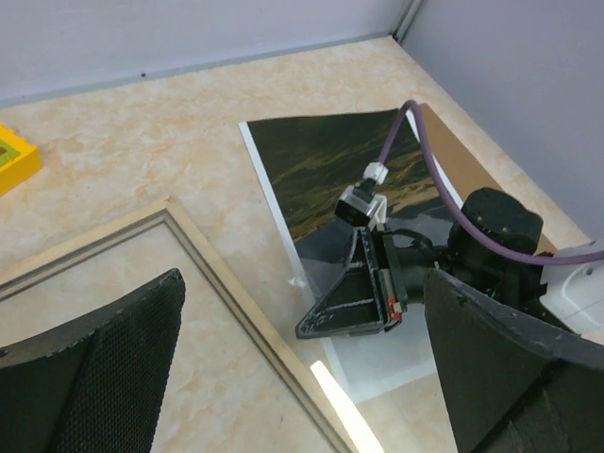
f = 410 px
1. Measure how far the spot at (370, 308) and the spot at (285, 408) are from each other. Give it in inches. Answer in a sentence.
I get 5.1 inches.
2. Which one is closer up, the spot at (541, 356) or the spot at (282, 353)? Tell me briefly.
the spot at (541, 356)
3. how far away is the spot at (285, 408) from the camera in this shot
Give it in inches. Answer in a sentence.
I'd estimate 15.5 inches.
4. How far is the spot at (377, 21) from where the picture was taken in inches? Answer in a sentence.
The camera is 32.1 inches from the spot at (377, 21).
